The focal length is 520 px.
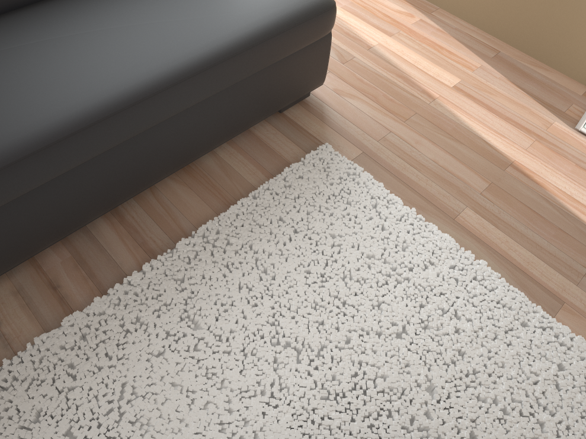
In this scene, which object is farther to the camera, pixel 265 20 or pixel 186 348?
pixel 265 20

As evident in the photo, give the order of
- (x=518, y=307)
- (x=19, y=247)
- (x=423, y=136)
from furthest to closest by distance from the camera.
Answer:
(x=423, y=136) > (x=518, y=307) > (x=19, y=247)

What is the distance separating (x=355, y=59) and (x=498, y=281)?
118 centimetres

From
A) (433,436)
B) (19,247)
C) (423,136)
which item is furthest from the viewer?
(423,136)

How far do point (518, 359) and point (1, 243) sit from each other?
1443 mm

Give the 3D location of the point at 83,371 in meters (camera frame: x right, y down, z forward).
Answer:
(-0.54, 0.38, 1.40)

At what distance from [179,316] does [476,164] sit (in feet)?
4.00

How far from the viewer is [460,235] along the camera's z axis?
5.84 feet

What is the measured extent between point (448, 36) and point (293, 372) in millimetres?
1827

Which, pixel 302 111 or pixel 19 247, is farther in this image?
pixel 302 111

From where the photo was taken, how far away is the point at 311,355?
4.83 feet

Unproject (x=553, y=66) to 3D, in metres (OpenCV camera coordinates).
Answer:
(1.22, -0.71, 2.37)

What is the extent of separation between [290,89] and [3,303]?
45.7 inches

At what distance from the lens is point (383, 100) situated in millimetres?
2154

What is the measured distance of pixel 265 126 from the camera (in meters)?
2.01

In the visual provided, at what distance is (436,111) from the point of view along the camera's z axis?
7.01 feet

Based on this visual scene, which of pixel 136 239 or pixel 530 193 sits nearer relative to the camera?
pixel 136 239

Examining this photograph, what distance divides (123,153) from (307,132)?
75 centimetres

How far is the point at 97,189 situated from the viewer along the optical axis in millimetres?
1540

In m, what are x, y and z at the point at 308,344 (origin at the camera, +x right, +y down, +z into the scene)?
(0.04, 0.34, 1.49)

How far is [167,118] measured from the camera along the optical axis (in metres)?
1.52

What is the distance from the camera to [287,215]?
1729mm

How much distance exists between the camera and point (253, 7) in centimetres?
166
